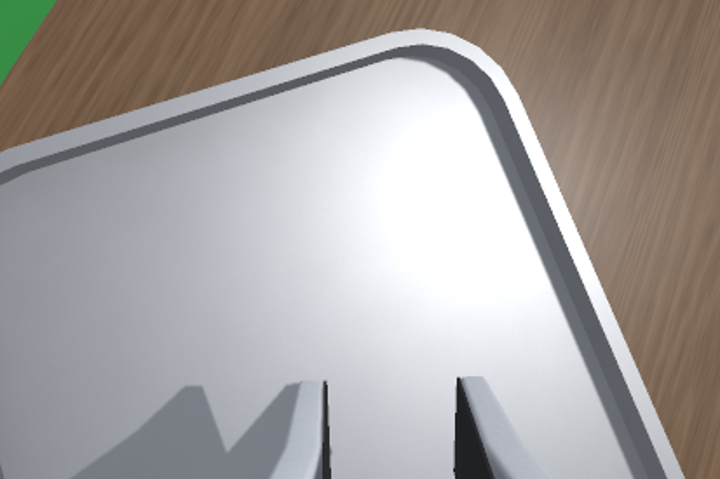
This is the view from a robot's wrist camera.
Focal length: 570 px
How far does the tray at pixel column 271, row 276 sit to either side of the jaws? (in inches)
1.2 inches to the left, roughly.
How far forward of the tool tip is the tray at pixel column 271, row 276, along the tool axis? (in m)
0.055 meters from the fingertips.
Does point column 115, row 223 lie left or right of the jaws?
Left!
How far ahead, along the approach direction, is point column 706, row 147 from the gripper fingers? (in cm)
About 10.1 centimeters, forward only.
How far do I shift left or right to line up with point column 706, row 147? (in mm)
Close to 121 millimeters to the right.
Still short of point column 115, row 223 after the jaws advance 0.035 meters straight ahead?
Yes.
